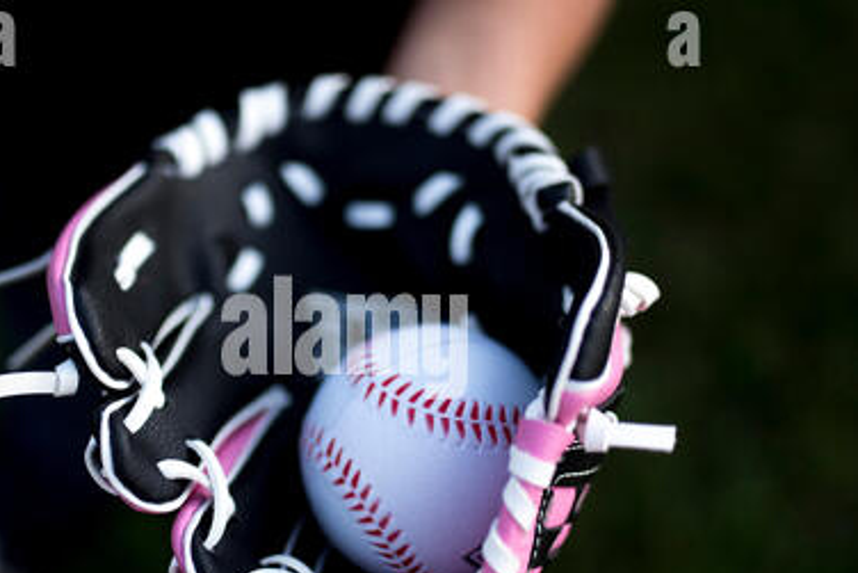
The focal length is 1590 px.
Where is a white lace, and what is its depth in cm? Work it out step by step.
Pixel: (206, 480)
Edges: (185, 444), (222, 537)
Apparent size = √((222 - 185)² + (537 - 444)²) = 100 px
True size ≈ 2.8 cm
Depth = focal length · true size / apparent size = 1590 · 2.8 / 100 = 44.5 cm
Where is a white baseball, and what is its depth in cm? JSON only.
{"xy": [414, 450], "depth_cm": 45.1}
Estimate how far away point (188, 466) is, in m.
0.43
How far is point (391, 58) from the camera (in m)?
0.53
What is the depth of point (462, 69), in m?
0.51
